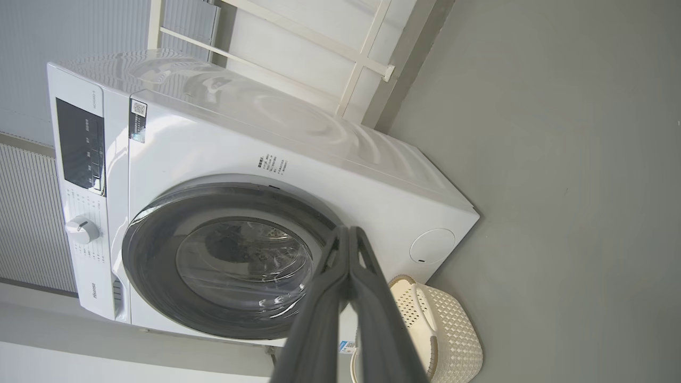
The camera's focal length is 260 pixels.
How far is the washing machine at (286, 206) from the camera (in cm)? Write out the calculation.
True size ≈ 74.7 cm
Edges: (58, 176), (468, 231)
Apparent size = √((468 − 58)² + (231 − 176)²) = 414 px
Distance from the camera = focal length × true size / apparent size = 260 × 74.7 / 414 = 46.9 cm
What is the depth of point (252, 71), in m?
1.050
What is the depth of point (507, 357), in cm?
42.3
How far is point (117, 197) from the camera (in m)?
0.426
